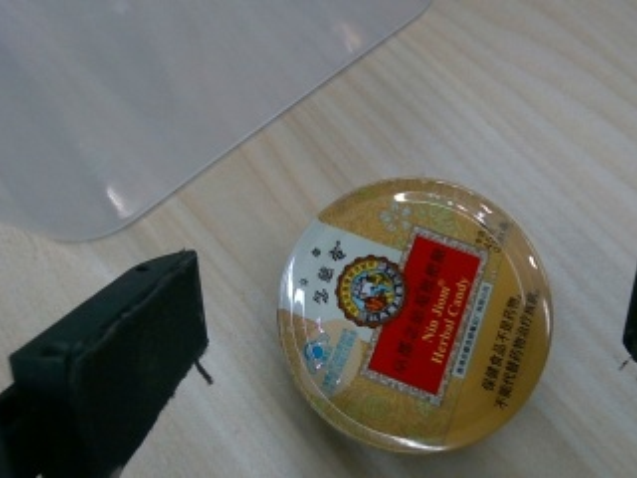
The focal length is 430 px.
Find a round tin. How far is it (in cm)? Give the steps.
Position in the image: (413, 311)
Opposite edges: (279, 315), (550, 315)
Apparent span = 550 − 279 = 271 px
Actual span ≈ 6.9 cm
Depth = focal length × actual span ÷ apparent span = 430 × 6.9 ÷ 271 = 10.9 cm
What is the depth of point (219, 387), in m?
0.126
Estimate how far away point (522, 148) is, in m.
0.146
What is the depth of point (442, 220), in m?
0.115
